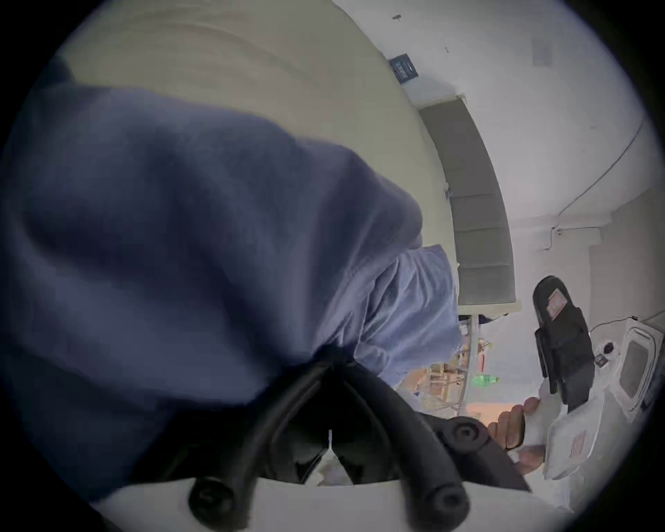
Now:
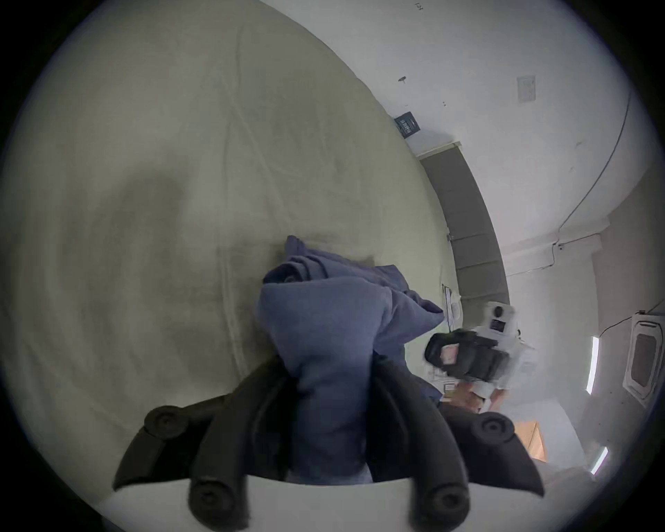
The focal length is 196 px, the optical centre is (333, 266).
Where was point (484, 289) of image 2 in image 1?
[485, 259]
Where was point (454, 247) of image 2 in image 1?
[453, 206]
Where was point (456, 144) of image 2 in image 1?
[460, 97]
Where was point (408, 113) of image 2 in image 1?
[405, 56]
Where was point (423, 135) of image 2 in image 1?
[422, 82]
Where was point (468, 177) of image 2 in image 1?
[472, 132]
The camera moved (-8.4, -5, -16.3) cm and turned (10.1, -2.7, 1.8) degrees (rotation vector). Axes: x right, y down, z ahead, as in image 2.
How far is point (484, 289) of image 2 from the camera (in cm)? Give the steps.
In image 1: (485, 259)
Lens distortion: too large to triangulate
Estimated depth ~ 82.3 cm
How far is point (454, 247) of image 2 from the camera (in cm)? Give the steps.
In image 1: (453, 206)
Lens distortion: too large to triangulate
Estimated depth ~ 93.4 cm
